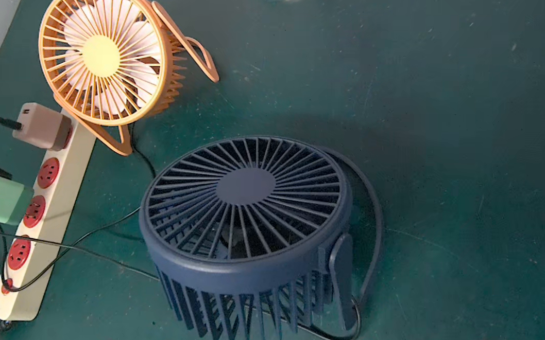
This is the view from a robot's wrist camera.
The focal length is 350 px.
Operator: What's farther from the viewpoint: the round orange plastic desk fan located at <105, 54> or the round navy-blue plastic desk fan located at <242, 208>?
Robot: round orange plastic desk fan
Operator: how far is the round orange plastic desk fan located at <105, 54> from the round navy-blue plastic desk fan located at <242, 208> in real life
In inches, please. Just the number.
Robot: 9.9
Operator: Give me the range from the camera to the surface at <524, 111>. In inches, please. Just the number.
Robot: 9.7
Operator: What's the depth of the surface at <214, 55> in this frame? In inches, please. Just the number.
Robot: 16.7
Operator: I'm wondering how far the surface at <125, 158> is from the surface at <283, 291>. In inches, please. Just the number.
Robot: 12.5
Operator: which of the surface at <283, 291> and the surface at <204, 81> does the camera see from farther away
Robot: surface at <204, 81>
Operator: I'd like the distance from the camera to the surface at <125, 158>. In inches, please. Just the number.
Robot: 17.1
